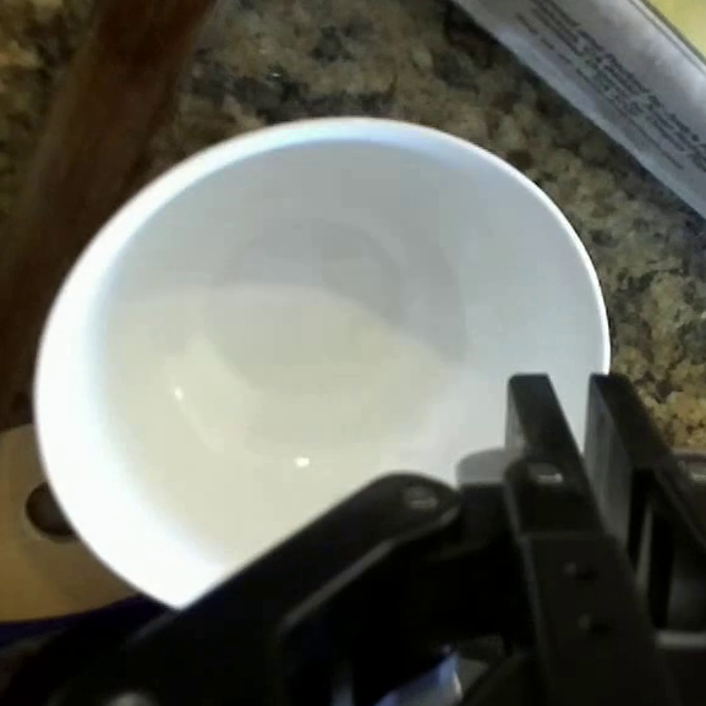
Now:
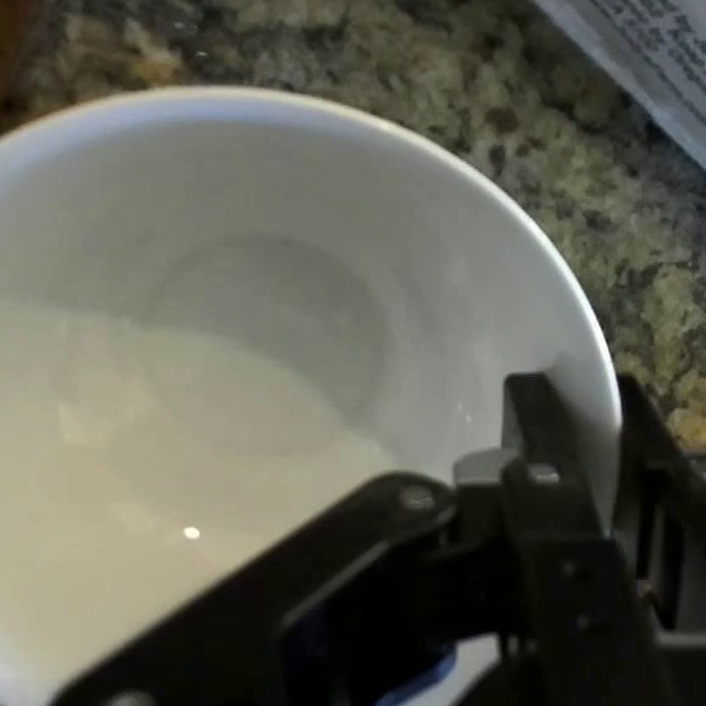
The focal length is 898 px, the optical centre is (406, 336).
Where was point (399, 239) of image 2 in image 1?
[439, 264]
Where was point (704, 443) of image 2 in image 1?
[697, 421]
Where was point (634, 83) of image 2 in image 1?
[623, 137]
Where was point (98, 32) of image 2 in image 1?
[203, 106]
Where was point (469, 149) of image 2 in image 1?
hidden
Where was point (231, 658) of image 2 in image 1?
on the gripper
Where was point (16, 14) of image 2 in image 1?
[148, 101]
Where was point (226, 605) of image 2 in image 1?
on the gripper
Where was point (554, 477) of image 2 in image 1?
on the gripper
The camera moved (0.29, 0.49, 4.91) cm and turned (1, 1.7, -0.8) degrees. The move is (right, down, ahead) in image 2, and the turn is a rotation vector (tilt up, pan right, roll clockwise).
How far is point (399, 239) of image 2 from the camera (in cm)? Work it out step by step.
In image 1: (439, 264)
Lens distortion: small
Corrected for the turn = (439, 264) rotated by (-1, -1.7, 0.8) degrees = (413, 280)
Disparity in y = 280 - 239 = 41 px
Pixels from centre = 280 - 336 = -56 px
Depth = (focal length * move down - pixels from centre * move ahead) / disparity = (898 * 0.49 - (-56) * 4.91) / 41 = (440.02 - (-274.96)) / 41 = 714.98 / 41 = 17.4 cm
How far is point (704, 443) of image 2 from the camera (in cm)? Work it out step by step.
In image 1: (697, 421)
Lens distortion: small
Corrected for the turn = (697, 421) rotated by (-1, -1.7, 0.8) degrees = (667, 440)
Disparity in x = 667 - 704 = -37 px
Pixels from centre = 667 - 406 = 261 px
Depth = (focal length * move right - pixels from centre * move ahead) / disparity = (898 * 0.29 - 261 * 4.91) / (-37) = (260.42 - 1281.51) / (-37) = -1021.09 / (-37) = 27.6 cm
